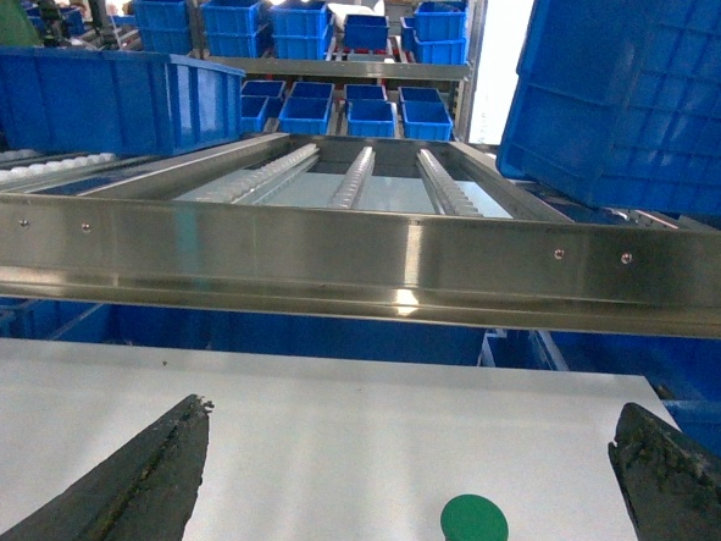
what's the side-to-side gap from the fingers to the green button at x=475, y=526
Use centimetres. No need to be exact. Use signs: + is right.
5
